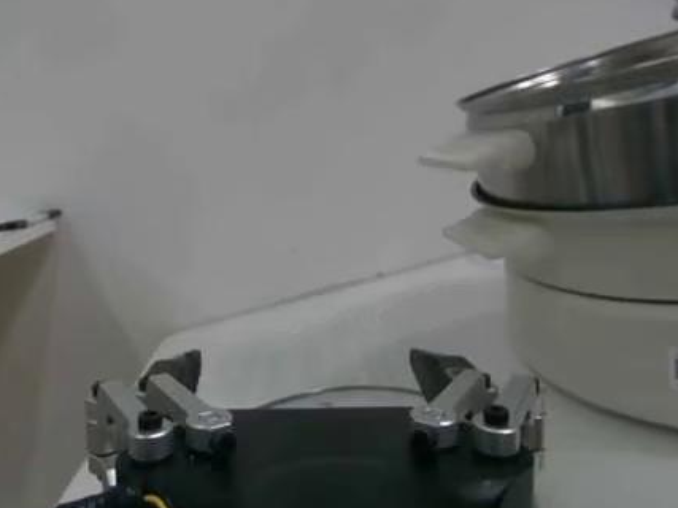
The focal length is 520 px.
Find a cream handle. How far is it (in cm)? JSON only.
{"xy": [499, 151], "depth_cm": 31.0}
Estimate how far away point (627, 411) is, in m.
0.31
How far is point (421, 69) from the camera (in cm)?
66.2
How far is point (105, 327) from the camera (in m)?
0.76
